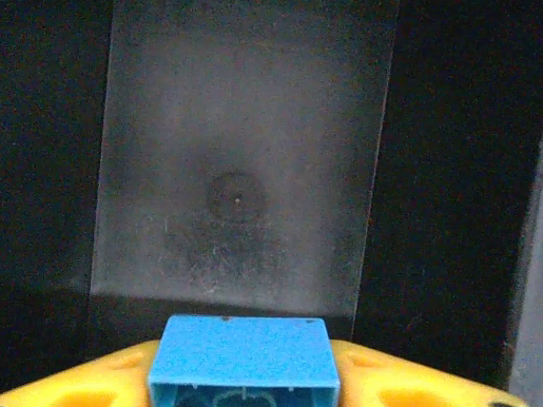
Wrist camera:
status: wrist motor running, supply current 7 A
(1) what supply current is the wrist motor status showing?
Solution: The status shows a supply current of 7 A.
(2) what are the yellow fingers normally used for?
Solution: They're normally used for grasping and moving objects.
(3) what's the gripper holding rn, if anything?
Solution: a blue block
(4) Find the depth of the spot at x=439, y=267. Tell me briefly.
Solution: Approximately 109mm.
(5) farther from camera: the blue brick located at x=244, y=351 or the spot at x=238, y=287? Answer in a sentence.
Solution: The spot at x=238, y=287 is farther.
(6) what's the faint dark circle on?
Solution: The faint dark circle is on the flat grey surface in the middle of the view.
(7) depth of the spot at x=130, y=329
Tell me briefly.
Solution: Depth: 147mm.
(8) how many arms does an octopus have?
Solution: An octopus has eight arms.
